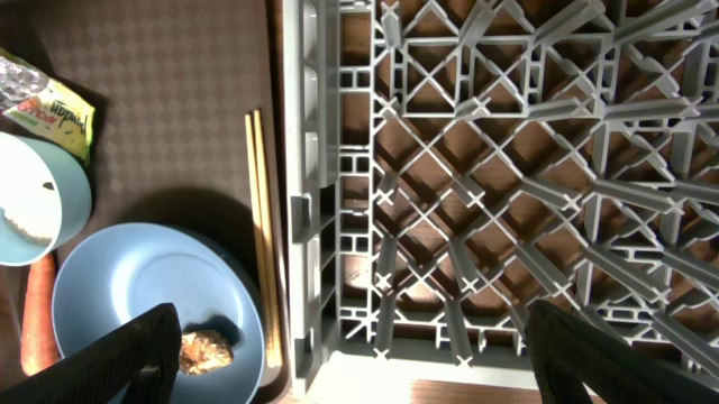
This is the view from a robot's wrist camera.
(1) sideways move needed to align with the blue plate @ [143, 265]?
Solution: Left: 20.9 cm
(2) The small white bowl @ [46, 164] on the left side of the tool?
Solution: Yep
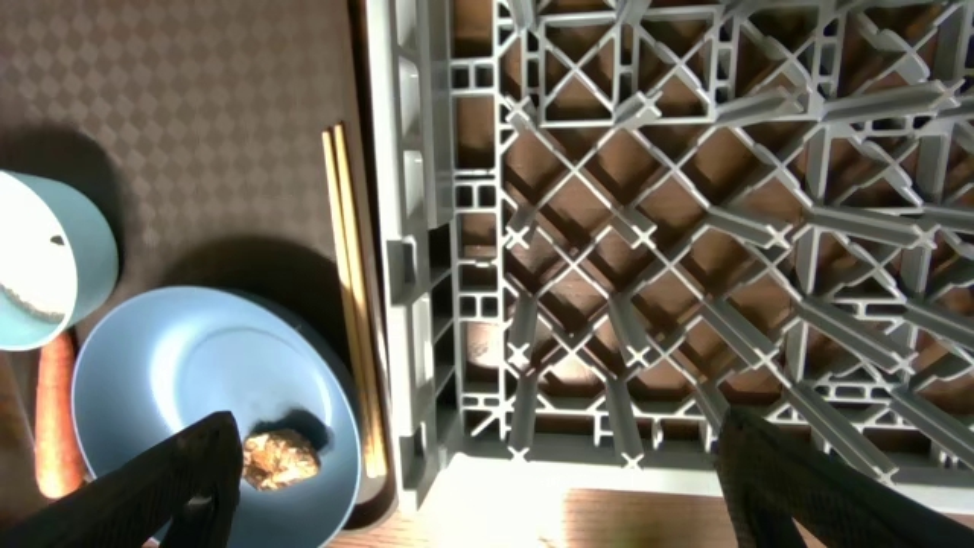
(3) sideways move needed to align with the light-blue cup @ [38, 197]?
Solution: Left: 27.1 cm
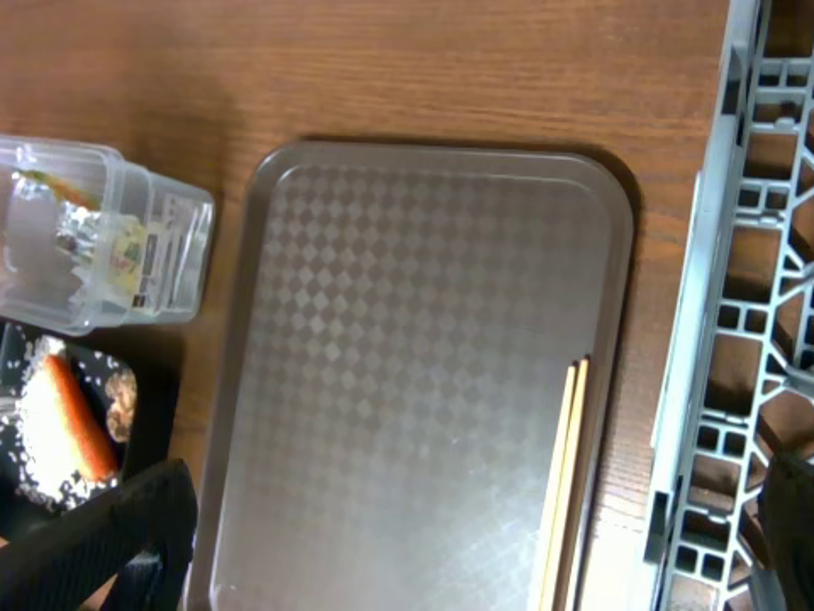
(4) sideways move needed to align with the chopstick @ [567, 438]?
Solution: Right: 5.1 cm
